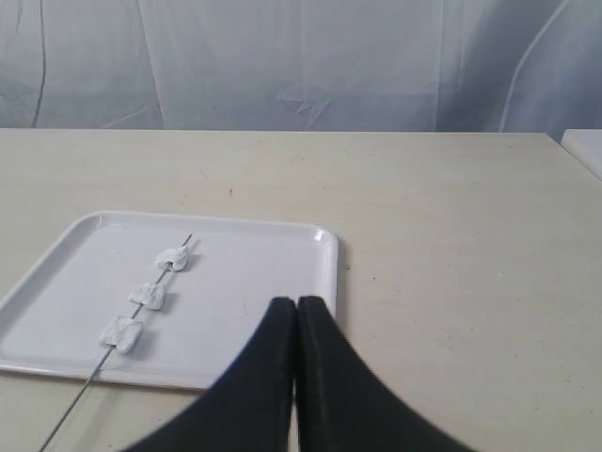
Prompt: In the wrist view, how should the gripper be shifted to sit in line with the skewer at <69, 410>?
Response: left: 14.5cm / down: 15.4cm

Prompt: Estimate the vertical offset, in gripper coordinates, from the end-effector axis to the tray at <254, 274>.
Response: down: 12.8cm

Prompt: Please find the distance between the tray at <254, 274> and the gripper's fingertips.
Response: 29.6cm

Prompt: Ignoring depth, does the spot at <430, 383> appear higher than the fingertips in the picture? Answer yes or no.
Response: no

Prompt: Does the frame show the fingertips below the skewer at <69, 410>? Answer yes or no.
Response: no

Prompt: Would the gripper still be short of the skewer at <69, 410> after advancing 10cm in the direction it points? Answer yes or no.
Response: yes

